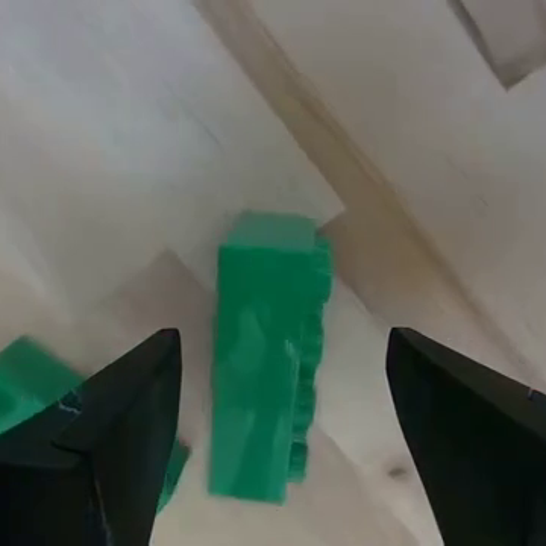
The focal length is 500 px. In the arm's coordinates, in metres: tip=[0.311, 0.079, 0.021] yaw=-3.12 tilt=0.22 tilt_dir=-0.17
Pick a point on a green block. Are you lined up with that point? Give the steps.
Green block: pixel (267, 364)
Going straight down, the gripper lands at: (297, 352)
Gap right in the image ≈ -0.006 m
Gap up in the image ≈ -0.002 m
Image right, in the arm's axes = (cos(yaw), sin(yaw)) = (cos(-3.12), sin(-3.12)) = (-1.000, -0.022)
Image up, in the arm's axes = (-sin(yaw), cos(yaw)) = (0.022, -1.000)
Move = gap right × image right + gap up × image up = -0.006 × (-1.000, -0.022) + (-0.002) × (0.022, -1.000) = (0.006, 0.002) m
New position = tip + move = (0.311, 0.079) + (0.006, 0.002) = (0.317, 0.081) m
Distance to move = √(0.006² + 0.002²) = 0.006 m
Lined up (within 0.02 m)? 0.006 < 0.02, so yes
